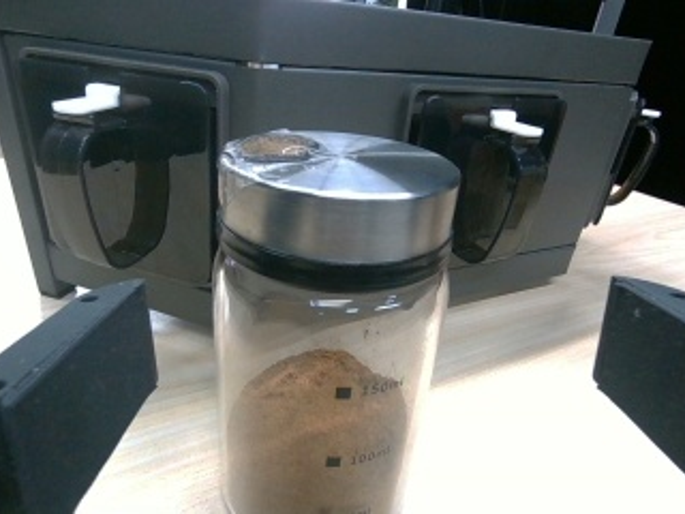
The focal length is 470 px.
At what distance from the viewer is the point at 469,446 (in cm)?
17.9

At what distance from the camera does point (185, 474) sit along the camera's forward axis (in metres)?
0.155

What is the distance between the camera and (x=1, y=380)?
2.29 inches

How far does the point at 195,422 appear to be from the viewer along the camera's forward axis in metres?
0.176

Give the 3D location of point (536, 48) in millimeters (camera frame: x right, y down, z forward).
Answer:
(86, -93, 208)

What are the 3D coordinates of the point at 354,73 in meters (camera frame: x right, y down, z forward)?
(0.004, -0.068, 0.173)

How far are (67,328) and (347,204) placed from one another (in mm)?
48

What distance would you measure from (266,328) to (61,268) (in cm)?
21.0

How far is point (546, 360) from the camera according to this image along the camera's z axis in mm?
235

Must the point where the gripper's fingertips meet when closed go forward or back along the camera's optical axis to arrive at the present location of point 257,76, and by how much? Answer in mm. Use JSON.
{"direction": "forward", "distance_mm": 45}

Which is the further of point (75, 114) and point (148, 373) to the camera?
point (75, 114)

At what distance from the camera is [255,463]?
0.317ft

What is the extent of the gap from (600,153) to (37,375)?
28.8cm

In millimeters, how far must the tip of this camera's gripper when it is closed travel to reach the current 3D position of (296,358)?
35

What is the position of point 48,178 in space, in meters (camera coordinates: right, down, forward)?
(-0.107, -0.028, 0.167)

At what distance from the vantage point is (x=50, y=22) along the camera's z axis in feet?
0.578

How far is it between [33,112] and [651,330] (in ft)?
0.743

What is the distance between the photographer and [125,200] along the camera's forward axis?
0.609 ft

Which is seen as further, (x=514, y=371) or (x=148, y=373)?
(x=514, y=371)

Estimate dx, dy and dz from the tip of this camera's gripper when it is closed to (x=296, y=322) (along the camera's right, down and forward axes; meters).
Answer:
(-0.016, 0.004, -0.031)

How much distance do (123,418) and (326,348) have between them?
0.126 ft

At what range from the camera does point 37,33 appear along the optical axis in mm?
180

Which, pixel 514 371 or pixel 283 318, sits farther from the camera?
pixel 514 371

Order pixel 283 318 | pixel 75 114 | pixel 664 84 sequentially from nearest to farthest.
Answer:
pixel 283 318 → pixel 75 114 → pixel 664 84

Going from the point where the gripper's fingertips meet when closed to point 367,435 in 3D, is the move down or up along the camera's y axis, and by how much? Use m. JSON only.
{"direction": "down", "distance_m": 0.028}

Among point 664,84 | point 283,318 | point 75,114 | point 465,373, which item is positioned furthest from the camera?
point 664,84

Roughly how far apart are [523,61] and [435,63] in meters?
0.049
